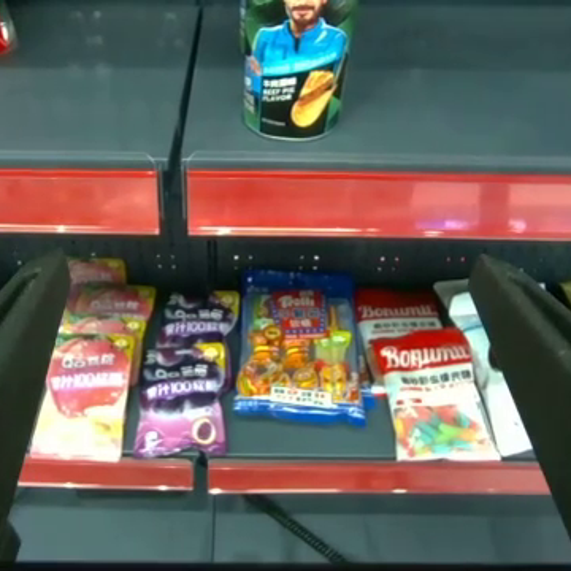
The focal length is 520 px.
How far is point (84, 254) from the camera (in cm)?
79.1
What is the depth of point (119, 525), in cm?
89.0
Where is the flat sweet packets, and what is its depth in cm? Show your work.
Position in the image: (300, 373)
Opposite edges: (243, 343), (360, 352)
Size in pixels = √((360 - 243)² + (352 - 343)²) = 117 px
Real size ≈ 15.1 cm
Depth = focal length · real size / size in pixels = 520 · 15.1 / 117 = 67.1 cm
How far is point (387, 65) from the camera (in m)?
0.417
